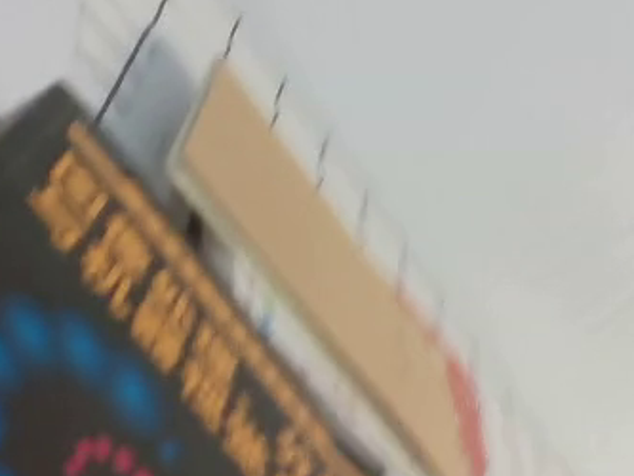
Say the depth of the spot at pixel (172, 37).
Roughly 60.2 centimeters.

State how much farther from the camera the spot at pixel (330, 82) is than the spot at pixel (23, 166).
41.7 centimeters more distance.

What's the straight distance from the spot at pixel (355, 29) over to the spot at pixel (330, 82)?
Roughly 3.8 centimeters.

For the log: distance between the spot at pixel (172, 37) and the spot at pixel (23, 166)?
Best guess: 28.1 centimeters.

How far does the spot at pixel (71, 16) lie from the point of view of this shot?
It's about 49.7 centimeters away.

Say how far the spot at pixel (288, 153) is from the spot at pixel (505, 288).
It comes to 28.2 centimeters.

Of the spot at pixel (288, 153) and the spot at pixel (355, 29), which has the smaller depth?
Pretty sure it's the spot at pixel (288, 153).

